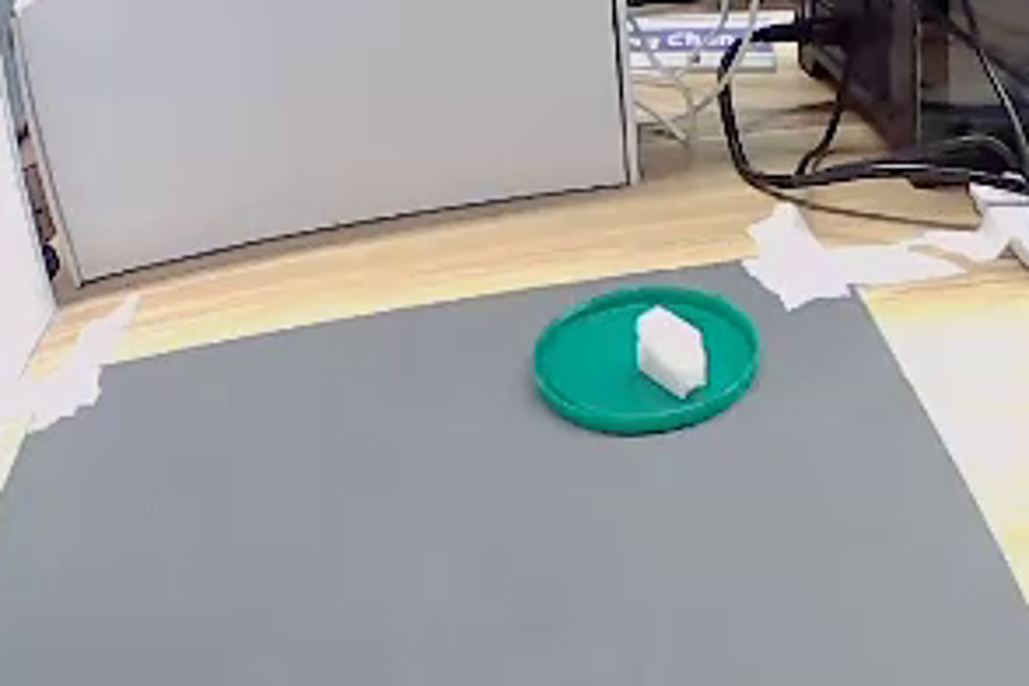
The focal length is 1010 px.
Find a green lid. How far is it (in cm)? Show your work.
Position in the image: (586, 355)
Edges: (537, 360), (757, 360)
Size in pixels = 757 − 537 = 220 px
True size ≈ 8.4 cm
Depth = focal length × true size ÷ size in pixels = 1010 × 8.4 ÷ 220 = 38.6 cm
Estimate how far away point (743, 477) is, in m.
0.328
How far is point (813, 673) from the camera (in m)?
0.262
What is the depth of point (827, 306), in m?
0.406
